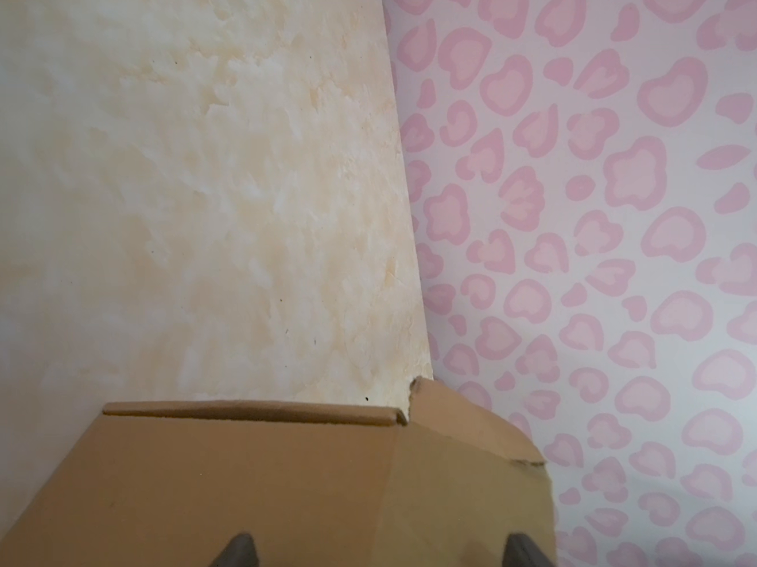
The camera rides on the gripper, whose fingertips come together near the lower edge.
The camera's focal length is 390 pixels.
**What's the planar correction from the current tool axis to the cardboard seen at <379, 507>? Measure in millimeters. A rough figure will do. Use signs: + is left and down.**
[-1, -10]

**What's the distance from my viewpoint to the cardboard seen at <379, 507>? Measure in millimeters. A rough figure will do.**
95

